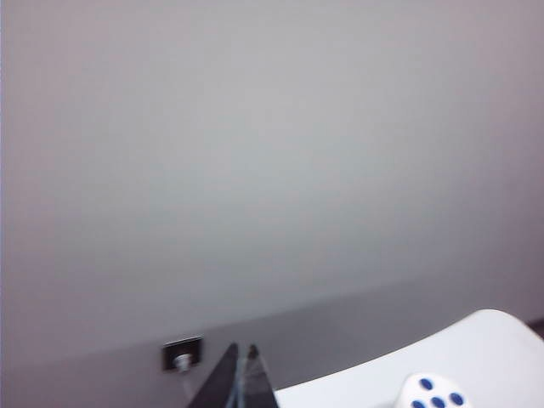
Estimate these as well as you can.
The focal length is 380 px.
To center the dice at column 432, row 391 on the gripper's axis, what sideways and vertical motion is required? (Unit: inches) 7.1 inches to the right, 12.5 inches down
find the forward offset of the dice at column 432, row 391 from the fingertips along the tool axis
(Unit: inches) 8.6 inches
